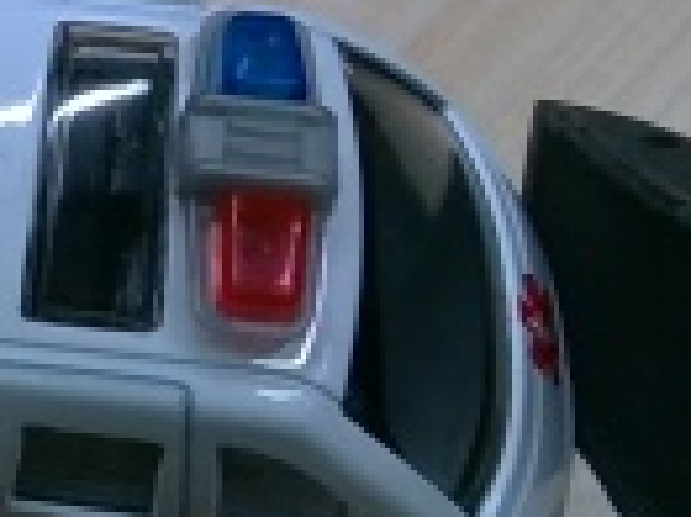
<question>From this vantage point, how far off is the small white toy ambulance @ (150, 308), in inches?</question>
<answer>Approx. 3.0 in.</answer>
<question>Farther one, the surface at (683, 65) or the surface at (213, 250)?</question>
<answer>The surface at (683, 65).</answer>
<question>Need depth of the surface at (113, 461) from the camera. (in inches)</question>
<answer>Approx. 2.9 in.</answer>
<question>Estimate the camera's range to the surface at (250, 498). (in inches)</question>
<answer>Approx. 3.0 in.</answer>
<question>How far is the surface at (498, 493) away from the surface at (113, 461), in inches?</question>
<answer>Approx. 1.0 in.</answer>
<question>the camera and the surface at (287, 245) less than 2.2 in apart?</question>
<answer>No.</answer>
<question>Work out how far the surface at (81, 50) is from the camera's viewpoint. (in inches)</question>
<answer>Approx. 3.3 in.</answer>
